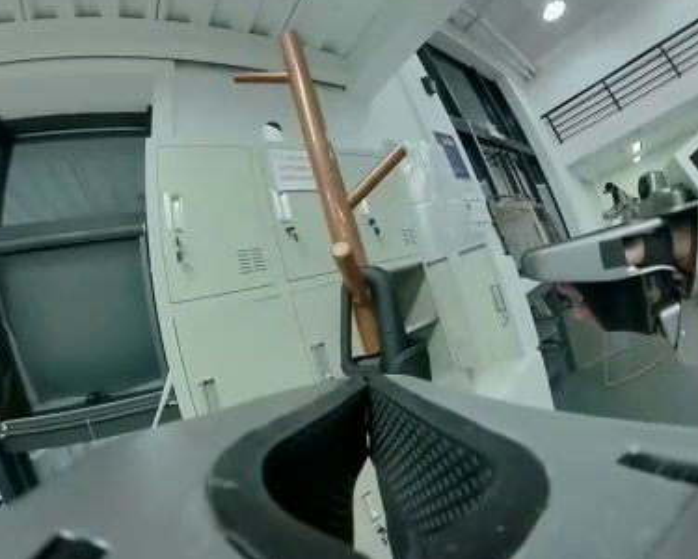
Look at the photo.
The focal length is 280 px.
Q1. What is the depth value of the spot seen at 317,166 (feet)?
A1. ~1.0 ft

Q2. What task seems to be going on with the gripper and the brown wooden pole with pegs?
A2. Handling something at the pegged pole, perhaps hanging or removing it

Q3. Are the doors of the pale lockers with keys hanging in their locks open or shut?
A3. They are shut.

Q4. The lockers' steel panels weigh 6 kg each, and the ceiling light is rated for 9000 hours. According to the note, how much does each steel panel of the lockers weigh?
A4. 6 kg

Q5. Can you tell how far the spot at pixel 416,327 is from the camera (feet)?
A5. ~3.4 ft

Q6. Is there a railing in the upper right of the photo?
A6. Yes, a dark one.

